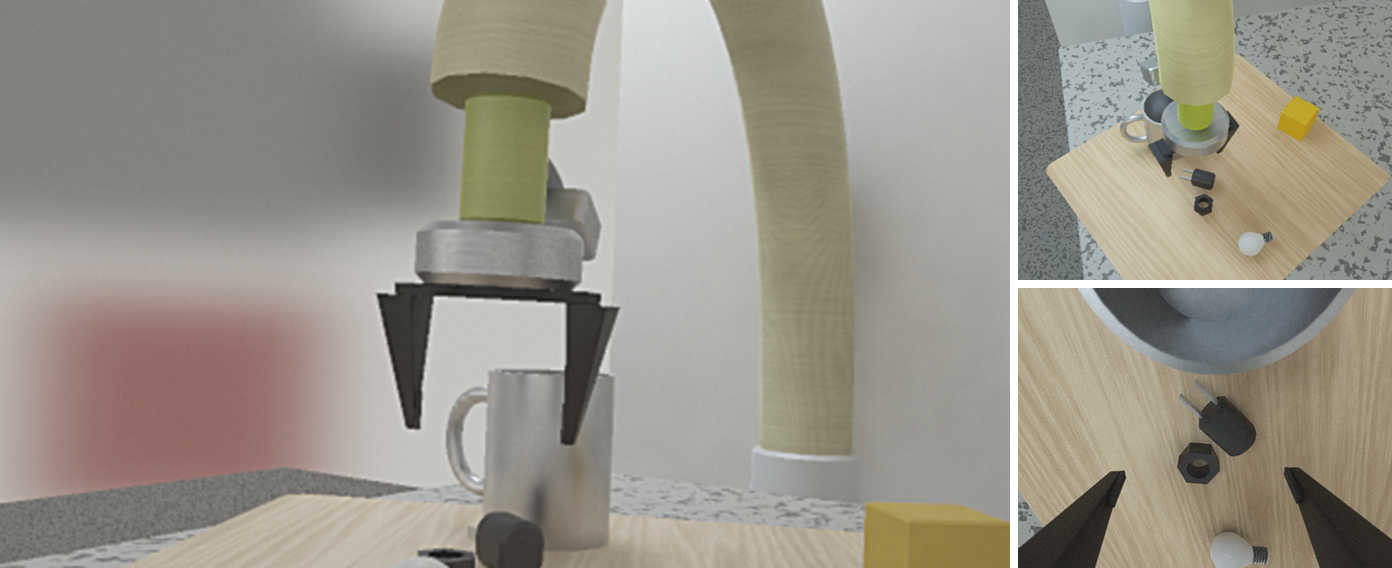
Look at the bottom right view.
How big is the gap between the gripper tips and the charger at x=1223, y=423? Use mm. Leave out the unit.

38

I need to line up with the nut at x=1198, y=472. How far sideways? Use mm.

4 to the left

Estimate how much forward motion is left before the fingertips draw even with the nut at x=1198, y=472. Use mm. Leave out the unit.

57

